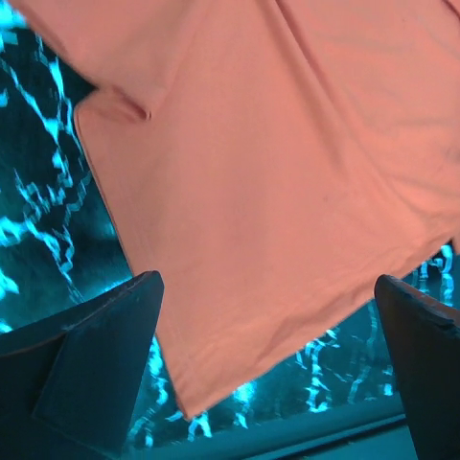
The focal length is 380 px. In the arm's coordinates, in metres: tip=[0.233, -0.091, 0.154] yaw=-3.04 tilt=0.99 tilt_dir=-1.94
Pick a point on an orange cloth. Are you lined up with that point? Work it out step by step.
Orange cloth: pixel (289, 150)
Spot straight below the gripper: (156, 255)
Error right in the picture ≈ 0.117 m
Error up in the picture ≈ 0.088 m
Picture right, in the arm's axes = (cos(yaw), sin(yaw)) = (cos(-3.04), sin(-3.04)) = (-0.995, -0.101)
Picture up, in the arm's axes = (-sin(yaw), cos(yaw)) = (0.101, -0.995)
Move = error right × picture right + error up × picture up = 0.117 × (-0.995, -0.101) + 0.088 × (0.101, -0.995) = (-0.108, -0.099) m
Target = tip + move = (0.233, -0.091) + (-0.108, -0.099) = (0.125, -0.190) m
Length of the move = √((-0.108)² + (-0.099)²) = 0.147 m
Lined up (within 0.02 m)? 0.147 ≥ 0.02, so no
